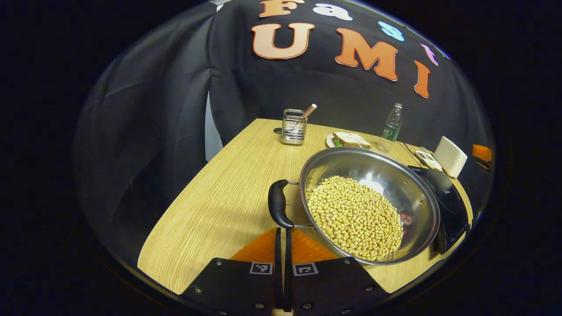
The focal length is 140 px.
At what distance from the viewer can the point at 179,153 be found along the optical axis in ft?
1.656

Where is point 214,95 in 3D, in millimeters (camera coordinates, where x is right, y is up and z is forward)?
(-351, 387, 605)

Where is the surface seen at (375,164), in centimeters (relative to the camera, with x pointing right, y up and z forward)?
(21.8, -1.3, 27.5)

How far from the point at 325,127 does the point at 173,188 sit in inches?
31.14

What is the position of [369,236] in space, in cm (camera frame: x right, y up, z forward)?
(13.9, -13.8, 15.6)

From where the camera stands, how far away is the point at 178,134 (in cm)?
48.2

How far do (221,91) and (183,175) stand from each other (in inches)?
20.68

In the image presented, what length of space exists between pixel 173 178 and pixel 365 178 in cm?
71.3

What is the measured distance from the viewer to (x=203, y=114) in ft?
1.908

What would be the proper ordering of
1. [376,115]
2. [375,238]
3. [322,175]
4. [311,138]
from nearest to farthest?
[375,238] < [322,175] < [311,138] < [376,115]

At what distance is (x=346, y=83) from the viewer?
21.44 inches

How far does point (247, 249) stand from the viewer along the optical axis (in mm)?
91

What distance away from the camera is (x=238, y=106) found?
2.319ft

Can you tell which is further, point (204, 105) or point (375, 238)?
point (204, 105)

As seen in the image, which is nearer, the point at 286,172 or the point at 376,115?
the point at 286,172

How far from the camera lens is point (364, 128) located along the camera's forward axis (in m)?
0.681

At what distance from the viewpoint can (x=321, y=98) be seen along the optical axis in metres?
0.627

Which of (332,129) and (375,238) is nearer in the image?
(375,238)

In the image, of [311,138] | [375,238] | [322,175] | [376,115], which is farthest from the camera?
[376,115]

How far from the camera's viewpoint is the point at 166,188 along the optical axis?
1.474ft

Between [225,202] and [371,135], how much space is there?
2.415 ft

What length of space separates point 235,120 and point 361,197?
2.434 ft

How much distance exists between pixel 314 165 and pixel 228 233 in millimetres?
189
